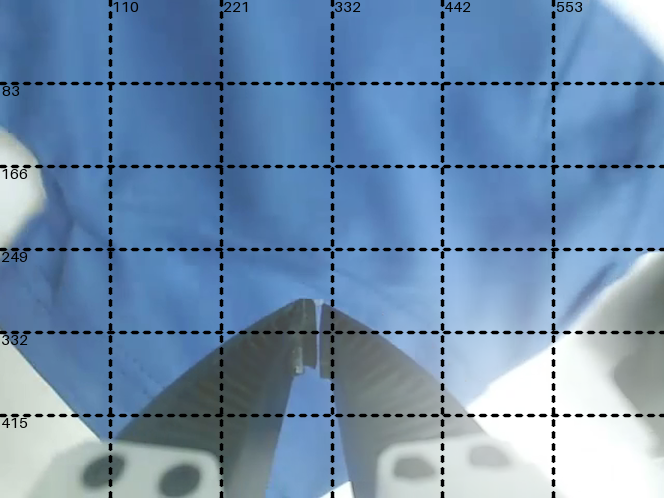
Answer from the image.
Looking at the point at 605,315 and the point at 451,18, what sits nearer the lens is the point at 451,18.
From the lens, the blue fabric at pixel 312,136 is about 142 mm away.
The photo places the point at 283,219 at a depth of 146 mm.
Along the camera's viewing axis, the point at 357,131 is 143 mm out.
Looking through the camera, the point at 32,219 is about 140 mm away.
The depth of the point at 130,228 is 144 mm.
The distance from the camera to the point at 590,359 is 166 mm.
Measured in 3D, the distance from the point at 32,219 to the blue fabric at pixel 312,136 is 87 mm.
